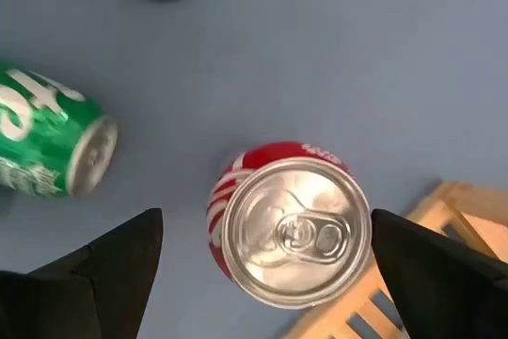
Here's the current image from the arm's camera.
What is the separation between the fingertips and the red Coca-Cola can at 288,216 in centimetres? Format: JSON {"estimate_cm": 0.9}
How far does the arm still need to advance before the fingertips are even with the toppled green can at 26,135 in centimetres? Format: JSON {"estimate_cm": 4.3}
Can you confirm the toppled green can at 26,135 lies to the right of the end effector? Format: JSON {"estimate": false}
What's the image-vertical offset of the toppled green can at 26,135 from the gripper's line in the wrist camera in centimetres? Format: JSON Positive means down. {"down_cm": -2.2}
